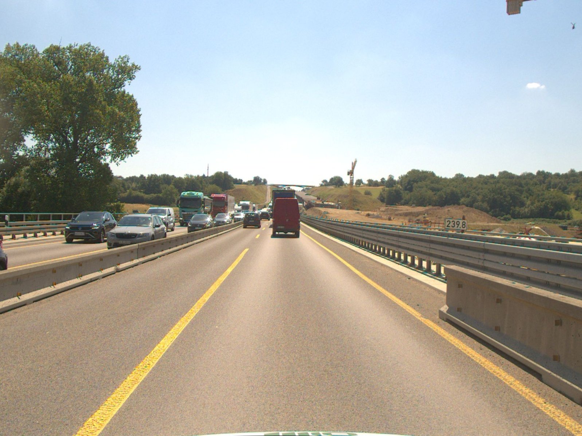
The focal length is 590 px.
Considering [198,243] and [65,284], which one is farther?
[198,243]

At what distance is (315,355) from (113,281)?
315 inches

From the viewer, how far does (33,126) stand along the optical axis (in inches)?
2888

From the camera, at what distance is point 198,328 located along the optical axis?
26.0 feet

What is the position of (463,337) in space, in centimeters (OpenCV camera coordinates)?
(225, 149, 769)

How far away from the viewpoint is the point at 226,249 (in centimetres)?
2544

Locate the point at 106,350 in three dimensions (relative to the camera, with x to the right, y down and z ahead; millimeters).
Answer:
(-2095, 1432, 6649)

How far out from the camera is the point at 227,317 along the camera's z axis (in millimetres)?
8830

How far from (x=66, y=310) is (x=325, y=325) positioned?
13.5 ft

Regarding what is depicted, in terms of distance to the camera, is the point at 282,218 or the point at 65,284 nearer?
the point at 65,284

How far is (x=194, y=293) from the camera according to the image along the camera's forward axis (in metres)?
11.5

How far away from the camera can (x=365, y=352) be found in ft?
21.9

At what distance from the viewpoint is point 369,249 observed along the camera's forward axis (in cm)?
2551

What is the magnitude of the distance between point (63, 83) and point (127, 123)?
367 inches

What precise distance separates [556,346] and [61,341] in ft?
17.9

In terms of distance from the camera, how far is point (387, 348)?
6.98 m

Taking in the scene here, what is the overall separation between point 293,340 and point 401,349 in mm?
1334

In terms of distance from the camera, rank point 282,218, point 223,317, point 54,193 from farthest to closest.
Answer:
point 54,193 → point 282,218 → point 223,317

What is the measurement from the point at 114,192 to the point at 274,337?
7298 centimetres

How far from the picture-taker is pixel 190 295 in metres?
11.0

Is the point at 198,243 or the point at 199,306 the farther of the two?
the point at 198,243

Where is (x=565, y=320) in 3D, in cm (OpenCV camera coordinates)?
(259, 92, 561)

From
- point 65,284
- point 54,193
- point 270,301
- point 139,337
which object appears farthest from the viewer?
point 54,193
